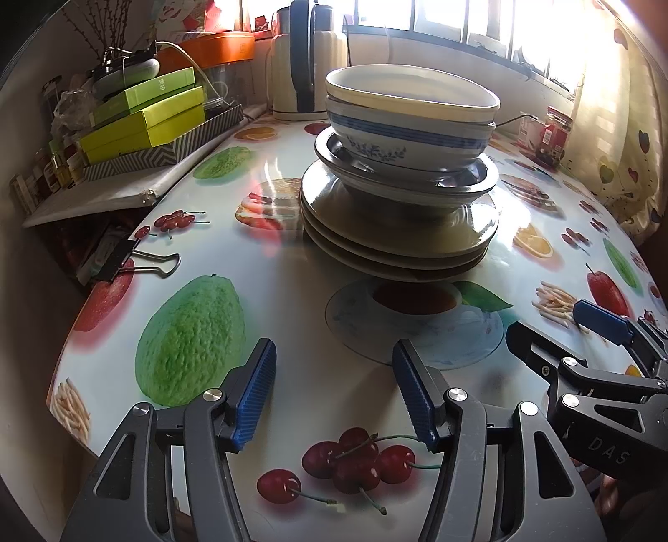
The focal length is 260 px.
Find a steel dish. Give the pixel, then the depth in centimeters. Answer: <438, 182>, 12.7 centimetres
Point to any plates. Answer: <396, 237>
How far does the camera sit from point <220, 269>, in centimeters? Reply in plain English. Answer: Depth: 16.3 centimetres.
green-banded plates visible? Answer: No
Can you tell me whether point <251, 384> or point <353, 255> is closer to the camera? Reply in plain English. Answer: I'd say point <251, 384>.
